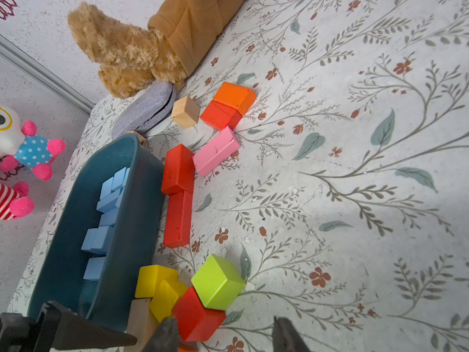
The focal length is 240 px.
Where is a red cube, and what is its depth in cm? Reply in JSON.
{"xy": [200, 321], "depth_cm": 19.6}
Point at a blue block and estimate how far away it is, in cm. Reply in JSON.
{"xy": [92, 269], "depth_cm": 33.5}
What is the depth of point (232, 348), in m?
0.202
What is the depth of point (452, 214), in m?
0.153
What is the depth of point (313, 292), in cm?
18.3
